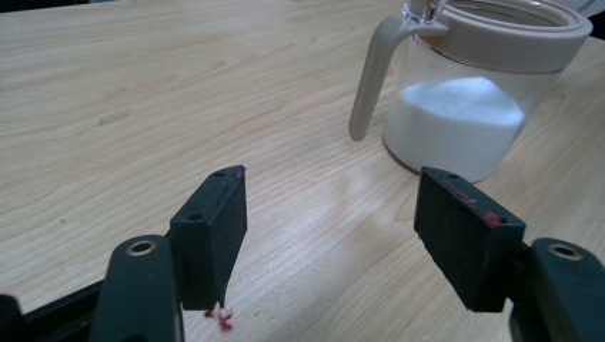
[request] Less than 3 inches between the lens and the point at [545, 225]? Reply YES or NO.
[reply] NO
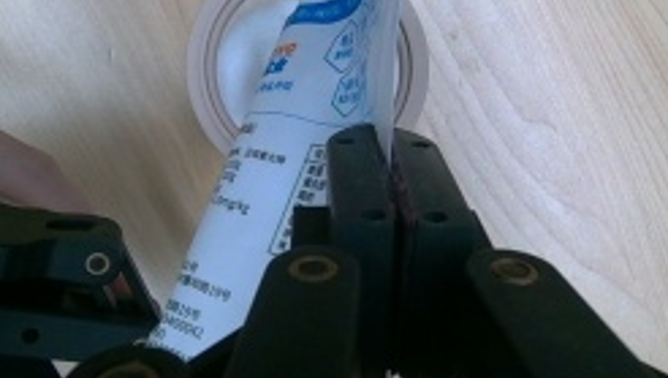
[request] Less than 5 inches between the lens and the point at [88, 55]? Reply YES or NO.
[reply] NO
